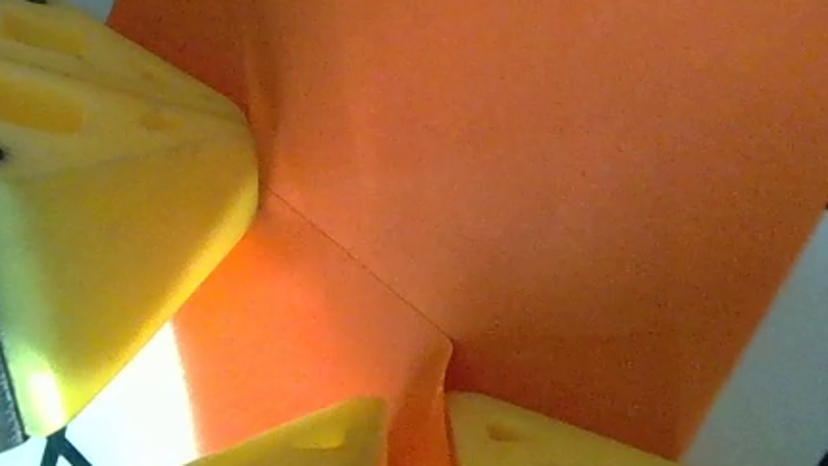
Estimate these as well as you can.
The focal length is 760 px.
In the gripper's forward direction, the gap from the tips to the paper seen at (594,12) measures 10 mm.
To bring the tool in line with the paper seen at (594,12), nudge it right.
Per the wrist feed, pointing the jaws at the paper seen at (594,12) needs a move up.
